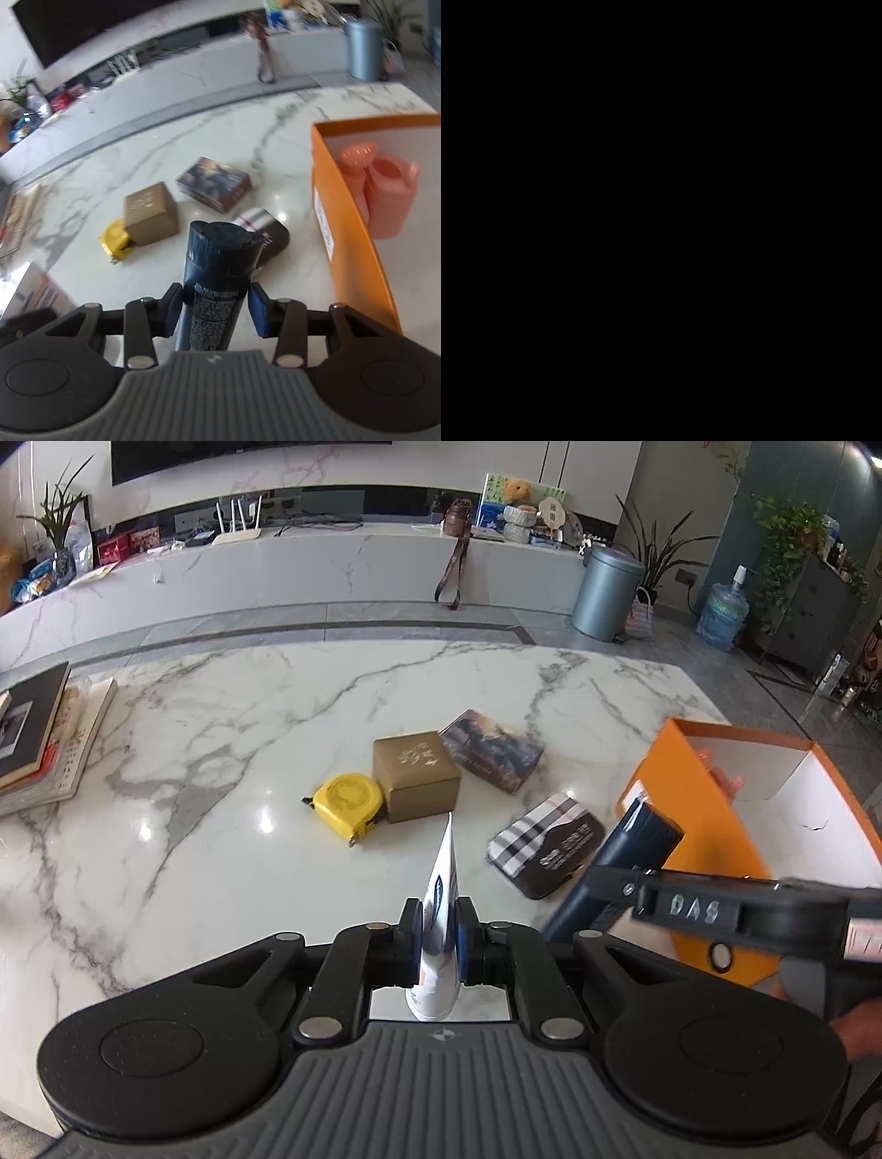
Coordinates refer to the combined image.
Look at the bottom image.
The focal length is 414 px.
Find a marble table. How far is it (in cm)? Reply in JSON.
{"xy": [221, 750], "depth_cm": 36.4}
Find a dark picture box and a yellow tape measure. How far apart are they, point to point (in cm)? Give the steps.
Dark picture box: at (491, 749), depth ~ 37.8 cm
Yellow tape measure: at (347, 803), depth ~ 31.8 cm
Offset in the image plane ~ 13.0 cm
Depth offset = 37.8 - 31.8 = 6.0 cm
Distance = sqrt(offset in the image plane**2 + depth offset**2) = sqrt(13.0**2 + 6.0**2) = 14.3 cm
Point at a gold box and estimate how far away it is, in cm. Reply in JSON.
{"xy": [417, 775], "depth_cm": 31.4}
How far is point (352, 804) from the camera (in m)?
0.319
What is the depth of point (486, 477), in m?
1.376
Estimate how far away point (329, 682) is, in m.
0.455
